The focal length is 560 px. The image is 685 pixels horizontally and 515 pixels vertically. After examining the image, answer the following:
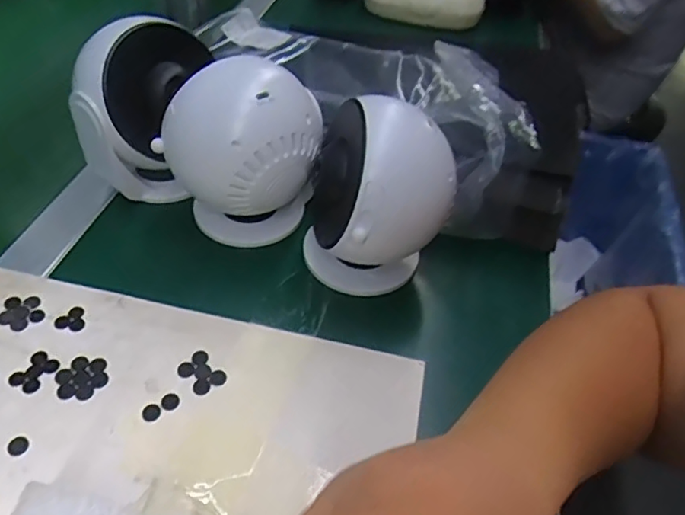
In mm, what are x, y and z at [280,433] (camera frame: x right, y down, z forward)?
(-35, 100, 317)

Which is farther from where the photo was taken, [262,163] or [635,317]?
[262,163]

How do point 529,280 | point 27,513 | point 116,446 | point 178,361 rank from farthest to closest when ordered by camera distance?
point 529,280 → point 178,361 → point 116,446 → point 27,513

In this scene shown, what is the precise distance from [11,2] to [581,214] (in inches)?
42.54

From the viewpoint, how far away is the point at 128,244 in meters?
0.454

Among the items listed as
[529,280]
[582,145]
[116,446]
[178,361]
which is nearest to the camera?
[116,446]

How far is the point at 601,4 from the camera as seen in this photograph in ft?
3.021

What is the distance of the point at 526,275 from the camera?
42.9 centimetres

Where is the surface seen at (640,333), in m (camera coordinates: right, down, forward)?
(0.161, 0.041, 0.301)

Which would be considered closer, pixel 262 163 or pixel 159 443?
pixel 159 443

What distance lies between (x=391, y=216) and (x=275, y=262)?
13.4 cm

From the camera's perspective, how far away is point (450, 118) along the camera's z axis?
0.420 meters

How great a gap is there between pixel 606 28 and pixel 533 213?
700 mm

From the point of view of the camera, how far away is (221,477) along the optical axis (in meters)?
0.297

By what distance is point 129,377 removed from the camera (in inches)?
13.20

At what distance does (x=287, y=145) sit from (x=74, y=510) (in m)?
0.231

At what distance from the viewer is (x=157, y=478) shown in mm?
294

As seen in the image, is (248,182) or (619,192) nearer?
(248,182)

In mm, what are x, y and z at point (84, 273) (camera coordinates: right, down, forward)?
(-215, 13, 464)

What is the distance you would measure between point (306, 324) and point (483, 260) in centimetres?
15.3

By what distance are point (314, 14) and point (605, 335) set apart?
2.137ft

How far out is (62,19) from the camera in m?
0.998

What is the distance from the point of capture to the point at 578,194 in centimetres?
96.3
